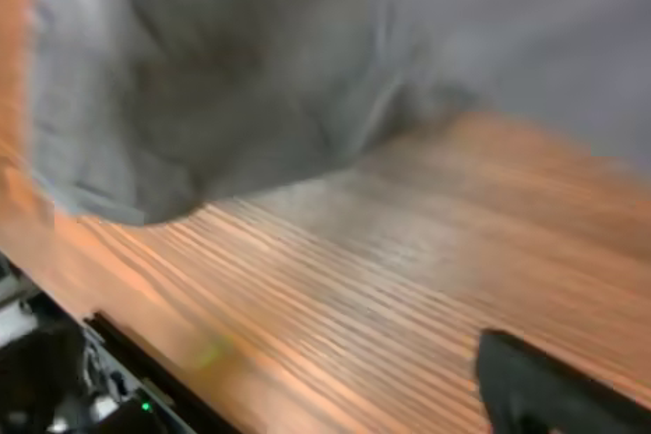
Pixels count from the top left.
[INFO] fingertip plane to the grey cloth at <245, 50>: 16.5 cm
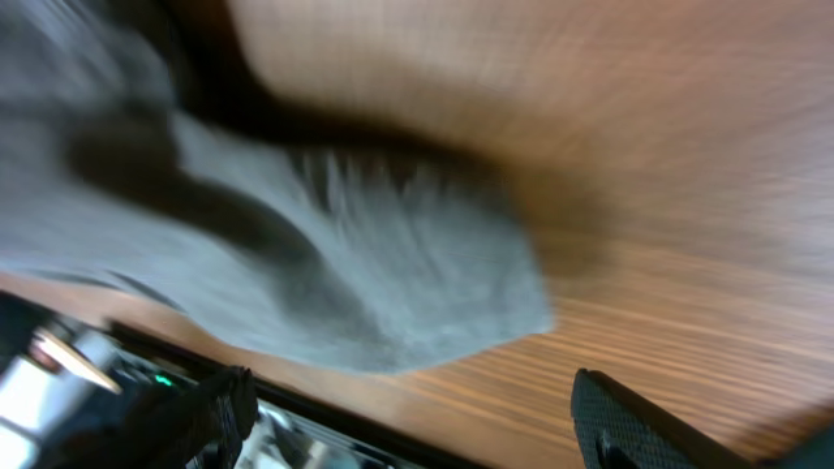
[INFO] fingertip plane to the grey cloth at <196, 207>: 10.4 cm
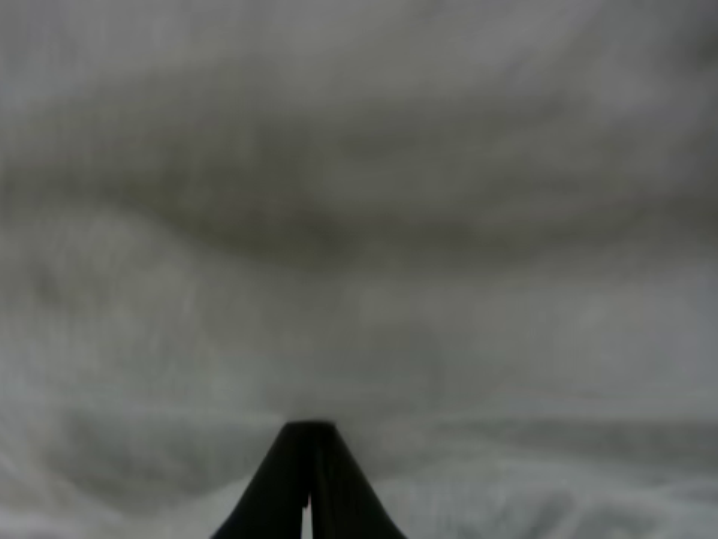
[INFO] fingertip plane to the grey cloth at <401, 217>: 1.6 cm
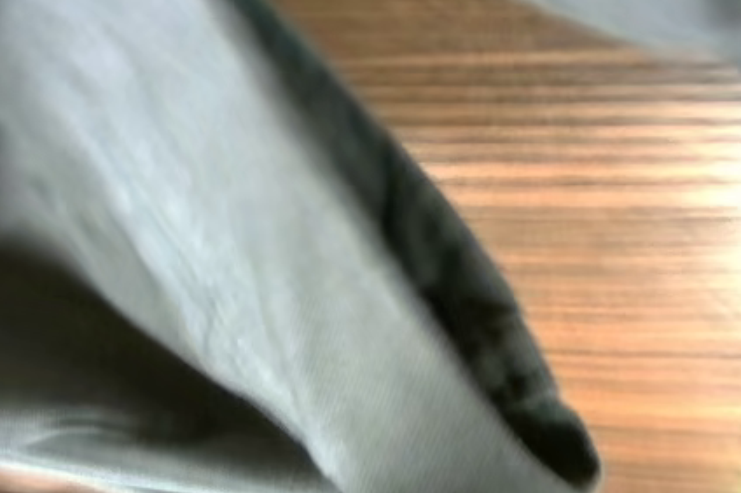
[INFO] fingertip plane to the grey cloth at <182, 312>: 6.6 cm
